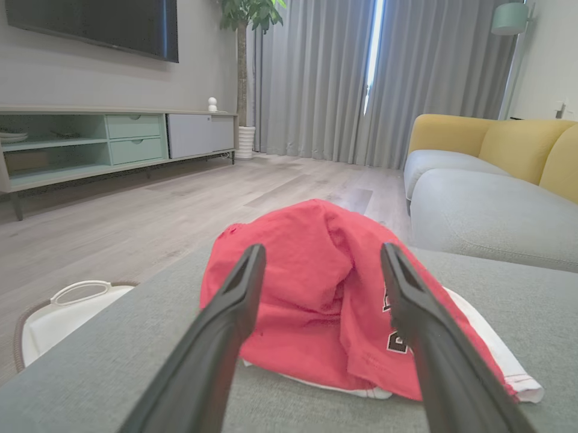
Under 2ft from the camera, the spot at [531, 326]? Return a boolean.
True

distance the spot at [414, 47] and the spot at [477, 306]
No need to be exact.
12ft

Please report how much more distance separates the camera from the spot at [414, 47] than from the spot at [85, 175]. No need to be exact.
5ft

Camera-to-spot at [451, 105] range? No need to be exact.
10ft

